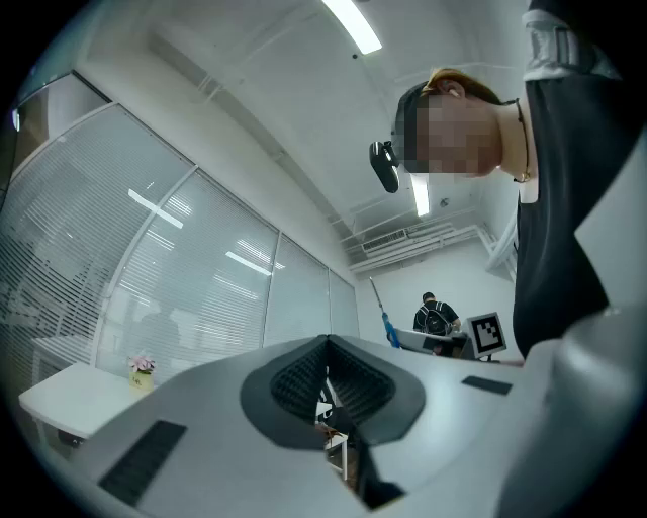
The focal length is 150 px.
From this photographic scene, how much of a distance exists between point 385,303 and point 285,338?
2261 mm

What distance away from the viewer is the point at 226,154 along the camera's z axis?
3.984 feet

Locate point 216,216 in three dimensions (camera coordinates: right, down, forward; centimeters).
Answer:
(-87.6, -34.5, 107.6)

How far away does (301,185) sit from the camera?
2342mm

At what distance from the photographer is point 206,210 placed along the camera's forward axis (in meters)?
1.003

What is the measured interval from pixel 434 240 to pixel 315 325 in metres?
2.567

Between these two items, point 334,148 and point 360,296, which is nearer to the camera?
point 334,148

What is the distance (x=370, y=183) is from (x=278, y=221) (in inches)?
62.77

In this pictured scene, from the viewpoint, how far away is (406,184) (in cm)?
220.3

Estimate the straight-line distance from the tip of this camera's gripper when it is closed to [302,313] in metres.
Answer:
1.635

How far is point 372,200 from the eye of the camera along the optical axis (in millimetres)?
2552

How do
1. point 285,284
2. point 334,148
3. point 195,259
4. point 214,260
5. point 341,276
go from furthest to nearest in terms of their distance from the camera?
1. point 341,276
2. point 334,148
3. point 285,284
4. point 214,260
5. point 195,259

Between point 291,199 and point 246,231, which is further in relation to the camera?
point 291,199

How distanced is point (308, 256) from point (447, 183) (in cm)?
253.5

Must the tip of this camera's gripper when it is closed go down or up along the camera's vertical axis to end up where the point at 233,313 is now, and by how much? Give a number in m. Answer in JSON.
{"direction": "down", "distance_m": 0.351}

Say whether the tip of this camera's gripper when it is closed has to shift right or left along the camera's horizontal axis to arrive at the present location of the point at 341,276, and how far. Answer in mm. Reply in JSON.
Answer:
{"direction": "right", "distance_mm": 307}

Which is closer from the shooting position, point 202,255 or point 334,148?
point 202,255

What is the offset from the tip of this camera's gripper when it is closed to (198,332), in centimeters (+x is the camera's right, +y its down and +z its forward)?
(-79.0, 41.1, 62.8)

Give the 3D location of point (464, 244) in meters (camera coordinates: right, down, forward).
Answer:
(3.004, -0.297, 2.579)

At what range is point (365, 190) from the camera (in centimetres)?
238.1

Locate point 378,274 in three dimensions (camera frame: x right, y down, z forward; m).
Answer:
(1.217, 0.369, 3.283)

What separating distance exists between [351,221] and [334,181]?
2.980ft

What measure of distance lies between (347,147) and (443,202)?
5.659ft

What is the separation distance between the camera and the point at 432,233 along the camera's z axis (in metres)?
2.585

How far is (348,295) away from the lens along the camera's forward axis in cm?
285.9

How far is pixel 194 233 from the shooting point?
0.887 m

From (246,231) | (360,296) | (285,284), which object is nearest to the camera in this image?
(246,231)
